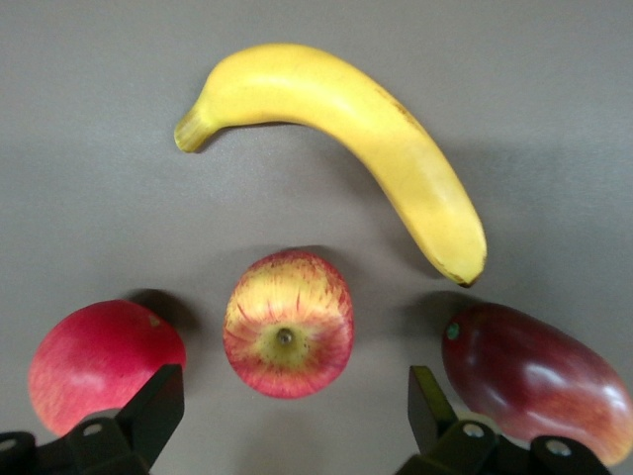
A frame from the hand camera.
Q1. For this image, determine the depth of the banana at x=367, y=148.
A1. 19.2 centimeters.

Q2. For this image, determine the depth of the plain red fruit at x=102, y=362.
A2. 19.3 centimeters.

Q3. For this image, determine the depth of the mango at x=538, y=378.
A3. 19.2 centimeters.

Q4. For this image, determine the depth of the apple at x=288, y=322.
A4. 18.3 centimeters.

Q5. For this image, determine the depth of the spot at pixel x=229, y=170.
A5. 23.3 centimeters.

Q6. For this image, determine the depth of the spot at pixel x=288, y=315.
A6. 18.2 centimeters.

